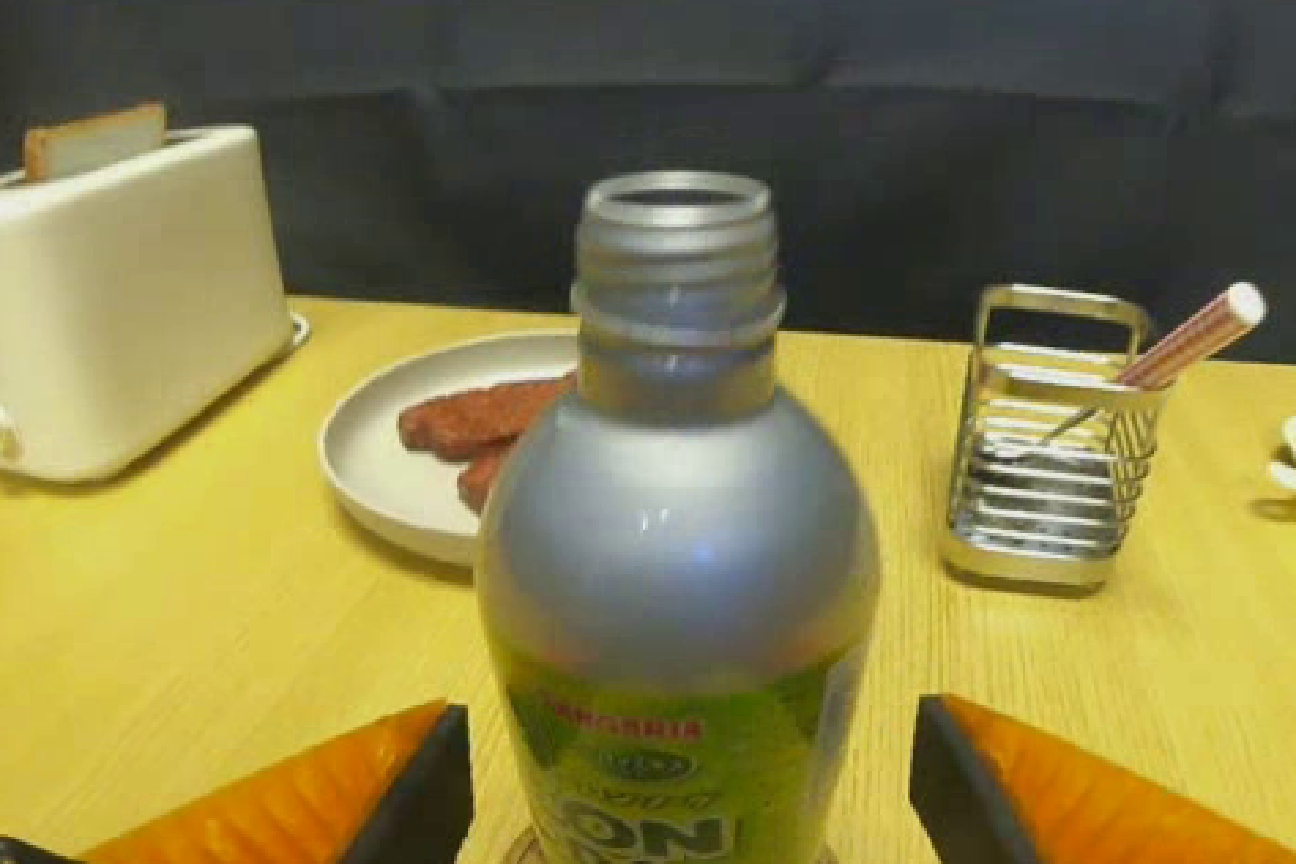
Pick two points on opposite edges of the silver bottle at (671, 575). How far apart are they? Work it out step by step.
Actual size ≈ 5.4 cm
Endpoints: (479, 575), (879, 575)
Size in the image = 879 - 479 = 400 px
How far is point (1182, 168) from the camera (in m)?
0.593
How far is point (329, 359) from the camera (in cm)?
51.6
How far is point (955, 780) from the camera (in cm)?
11.9
